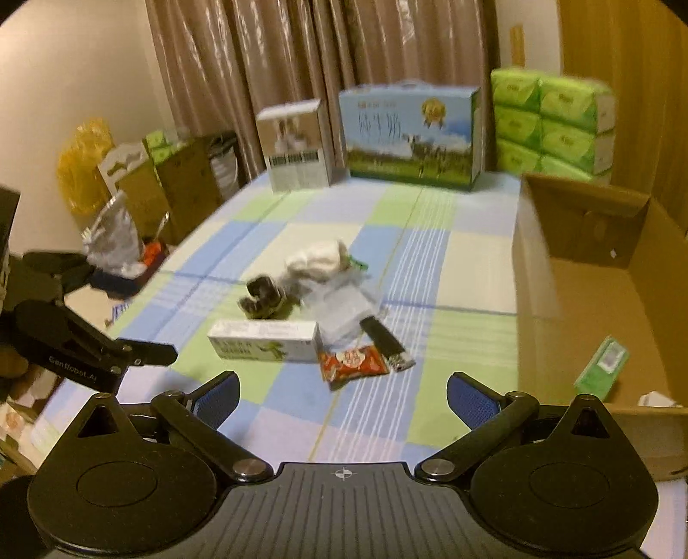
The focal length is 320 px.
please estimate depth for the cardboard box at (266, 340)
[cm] about 33.6 cm
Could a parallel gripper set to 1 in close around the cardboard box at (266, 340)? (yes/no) no
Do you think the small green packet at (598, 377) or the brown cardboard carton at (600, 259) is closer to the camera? the small green packet
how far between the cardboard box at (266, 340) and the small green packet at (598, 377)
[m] about 0.326 m
